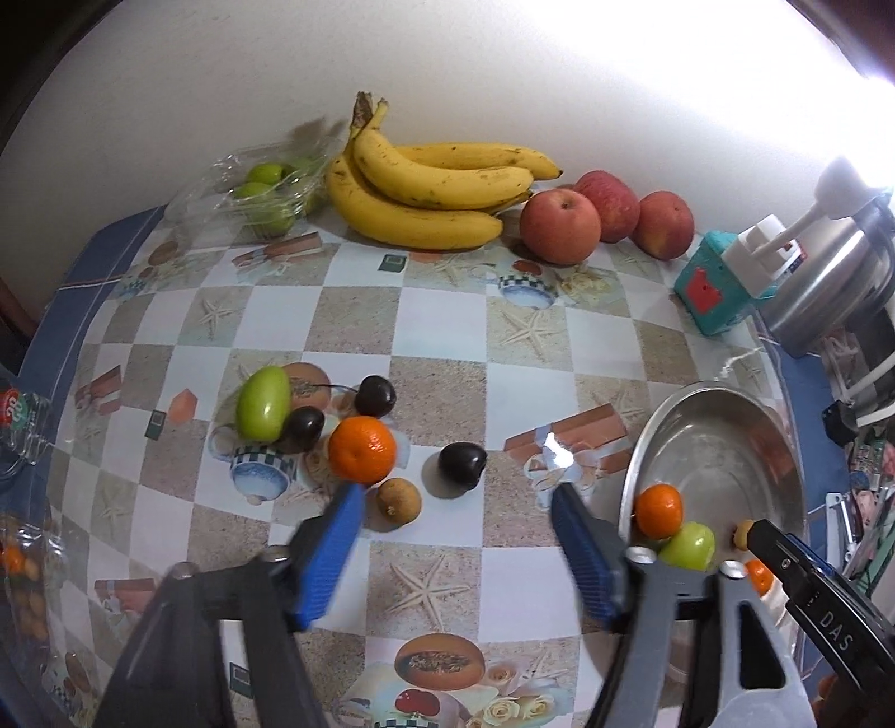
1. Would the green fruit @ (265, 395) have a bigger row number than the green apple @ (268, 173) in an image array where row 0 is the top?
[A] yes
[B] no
[A] yes
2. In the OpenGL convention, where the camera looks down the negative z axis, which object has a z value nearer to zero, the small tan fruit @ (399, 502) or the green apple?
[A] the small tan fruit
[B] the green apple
[A] the small tan fruit
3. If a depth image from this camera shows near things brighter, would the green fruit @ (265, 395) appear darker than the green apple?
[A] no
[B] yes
[A] no
